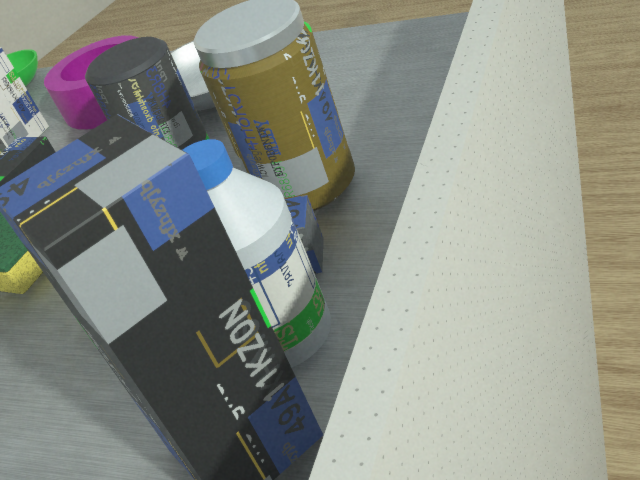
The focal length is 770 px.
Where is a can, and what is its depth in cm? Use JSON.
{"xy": [146, 90], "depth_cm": 62.7}
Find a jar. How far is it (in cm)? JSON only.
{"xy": [276, 99], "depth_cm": 52.3}
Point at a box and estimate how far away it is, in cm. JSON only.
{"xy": [164, 299], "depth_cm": 32.7}
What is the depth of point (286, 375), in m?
0.392
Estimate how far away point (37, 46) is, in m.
3.649
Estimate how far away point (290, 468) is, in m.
0.419
